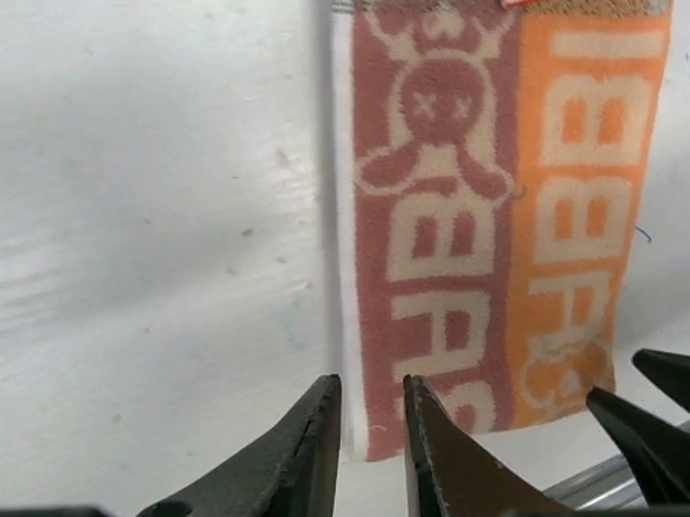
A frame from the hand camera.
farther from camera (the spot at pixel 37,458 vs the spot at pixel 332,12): The spot at pixel 37,458.
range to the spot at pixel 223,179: 20.7 cm.
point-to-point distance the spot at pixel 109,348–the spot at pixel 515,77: 16.9 cm.
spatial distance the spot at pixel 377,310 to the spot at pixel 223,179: 7.1 cm.
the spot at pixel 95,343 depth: 21.3 cm.
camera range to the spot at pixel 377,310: 22.0 cm.
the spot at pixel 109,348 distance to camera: 21.5 cm.
